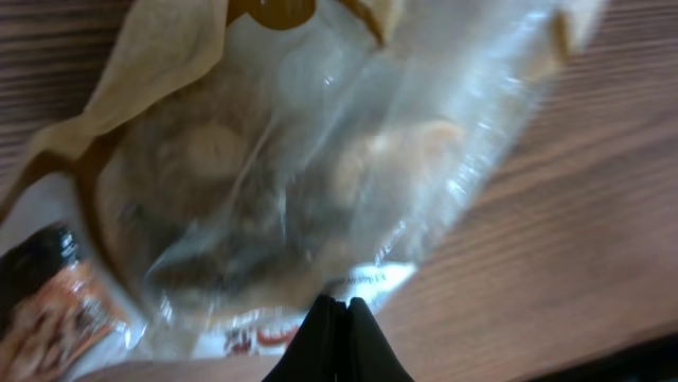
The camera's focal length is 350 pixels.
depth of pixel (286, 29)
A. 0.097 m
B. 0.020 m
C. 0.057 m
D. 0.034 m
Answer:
A.
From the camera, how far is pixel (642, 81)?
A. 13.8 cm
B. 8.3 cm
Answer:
A.
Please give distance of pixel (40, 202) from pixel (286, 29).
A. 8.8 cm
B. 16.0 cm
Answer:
A.
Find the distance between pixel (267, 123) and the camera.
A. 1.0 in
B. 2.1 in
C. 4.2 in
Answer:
C.
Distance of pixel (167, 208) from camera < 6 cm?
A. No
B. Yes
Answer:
A.
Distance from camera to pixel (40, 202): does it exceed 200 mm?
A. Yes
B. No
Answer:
B.
